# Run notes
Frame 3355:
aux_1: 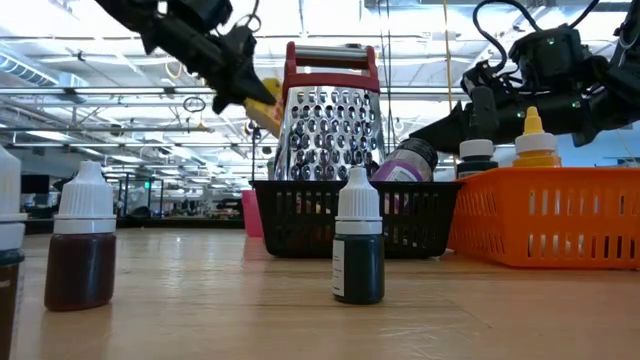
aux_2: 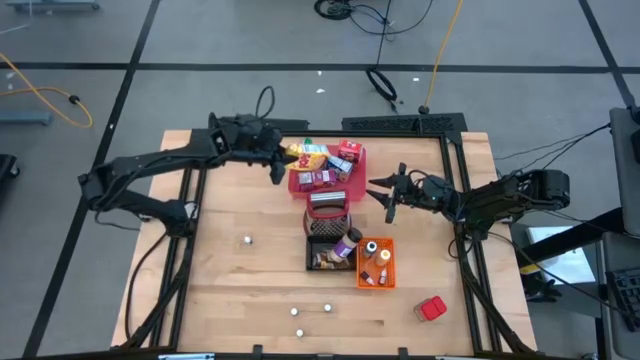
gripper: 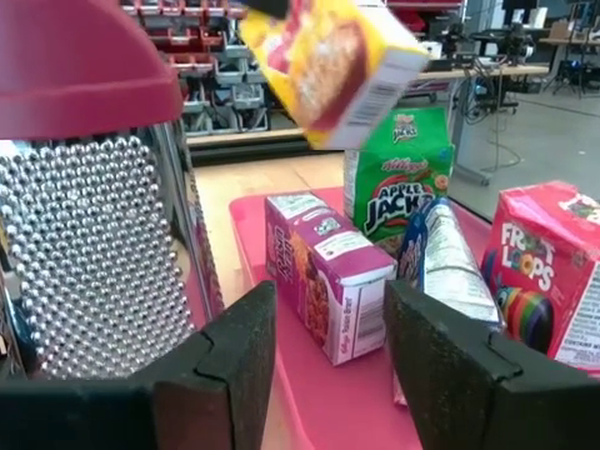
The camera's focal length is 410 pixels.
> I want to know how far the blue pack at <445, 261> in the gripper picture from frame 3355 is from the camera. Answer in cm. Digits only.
23.2
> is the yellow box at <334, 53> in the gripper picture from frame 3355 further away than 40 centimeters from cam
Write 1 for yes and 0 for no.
0
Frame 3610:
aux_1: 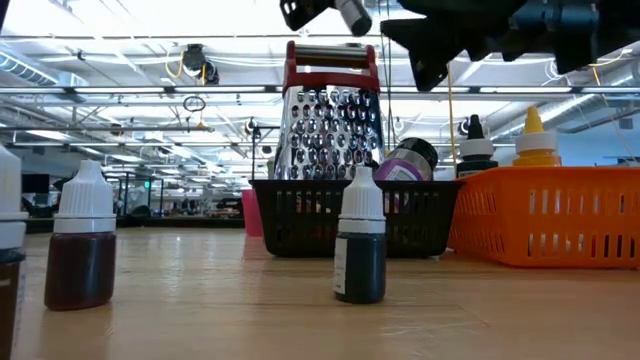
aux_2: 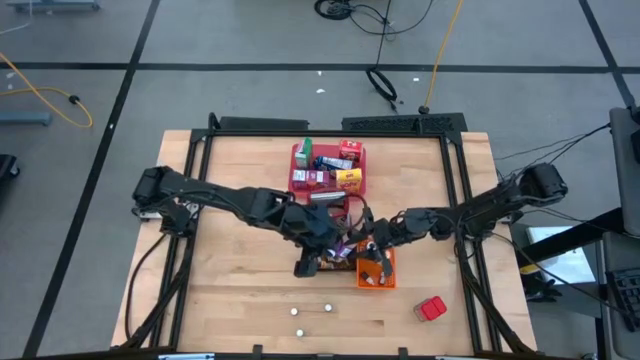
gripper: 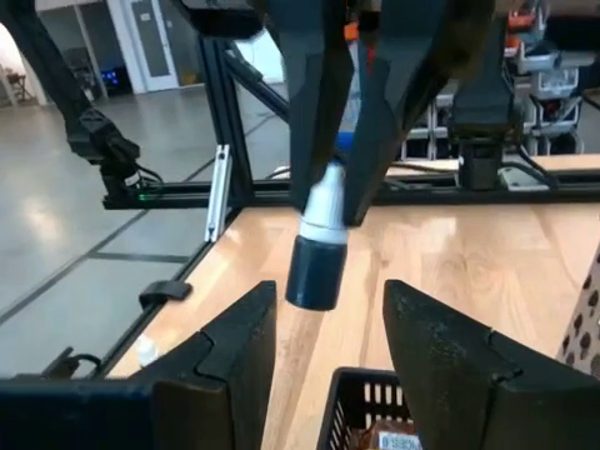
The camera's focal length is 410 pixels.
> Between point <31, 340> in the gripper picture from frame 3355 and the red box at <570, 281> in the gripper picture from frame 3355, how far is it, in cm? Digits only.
22.6
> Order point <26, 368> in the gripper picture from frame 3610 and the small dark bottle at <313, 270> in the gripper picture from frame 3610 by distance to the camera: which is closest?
small dark bottle at <313, 270> in the gripper picture from frame 3610
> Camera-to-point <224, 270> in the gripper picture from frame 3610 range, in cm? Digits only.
50.7
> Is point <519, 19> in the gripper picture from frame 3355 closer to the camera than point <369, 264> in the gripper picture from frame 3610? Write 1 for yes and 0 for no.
0
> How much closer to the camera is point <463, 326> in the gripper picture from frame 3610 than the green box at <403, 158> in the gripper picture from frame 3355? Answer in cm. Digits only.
22.4
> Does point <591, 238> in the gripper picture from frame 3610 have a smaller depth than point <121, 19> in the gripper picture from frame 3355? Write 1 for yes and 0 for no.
0
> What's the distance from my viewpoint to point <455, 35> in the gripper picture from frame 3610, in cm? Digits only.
12.9
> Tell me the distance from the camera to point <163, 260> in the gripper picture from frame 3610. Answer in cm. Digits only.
231.9
